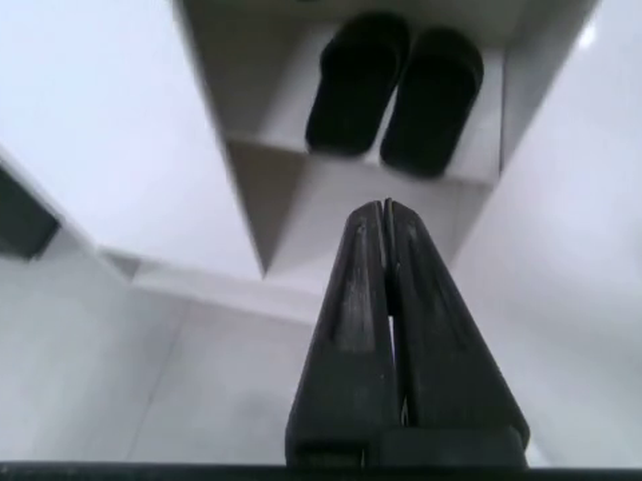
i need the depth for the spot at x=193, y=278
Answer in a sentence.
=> It's 802mm away.
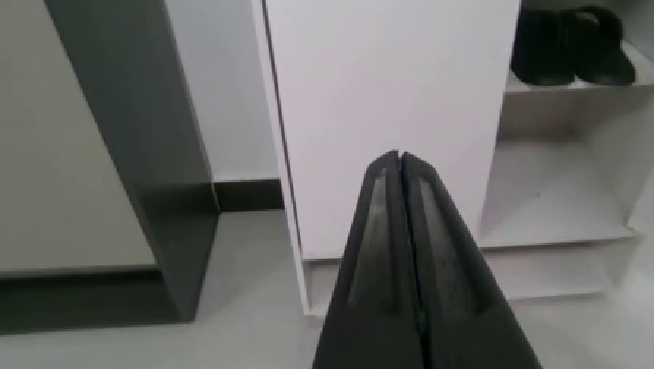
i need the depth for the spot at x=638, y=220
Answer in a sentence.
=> It's 602mm away.
